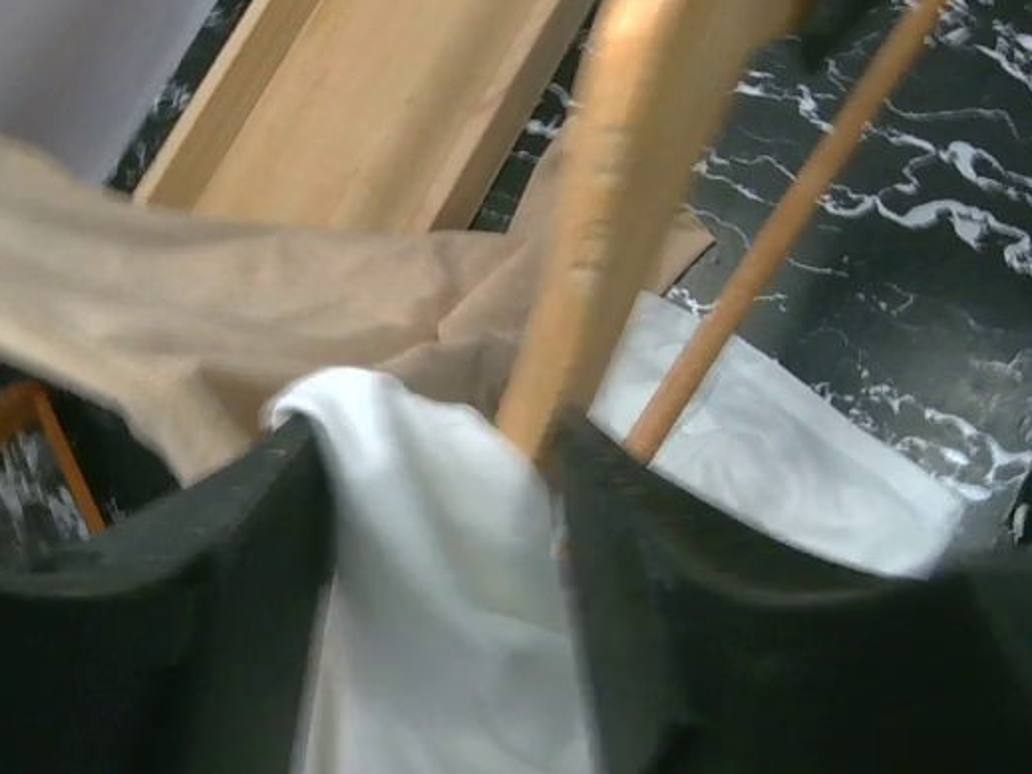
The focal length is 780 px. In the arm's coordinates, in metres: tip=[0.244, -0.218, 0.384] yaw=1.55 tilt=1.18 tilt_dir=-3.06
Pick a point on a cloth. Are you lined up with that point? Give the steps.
Cloth: at (448, 673)
Where the gripper would land if lowered straight down: (443, 418)
Error right in the picture ~ 0.006 m
Error up in the picture ~ -0.043 m
Picture right, in the arm's axes = (cos(yaw), sin(yaw)) = (cos(1.55), sin(1.55)) = (0.021, 1.000)
Picture up, in the arm's axes = (-sin(yaw), cos(yaw)) = (-1.000, 0.021)
Move = error right * picture right + error up * picture up = 0.006 * (0.021, 1.000) + (-0.043) * (-1.000, 0.021) = (0.043, 0.005) m
Target = tip + move = (0.244, -0.218) + (0.043, 0.005) = (0.287, -0.213) m
Distance to move = sqrt(0.043**2 + 0.005**2) = 0.043 m
Lined up (within 0.02 m)? 0.043 >= 0.02, so no
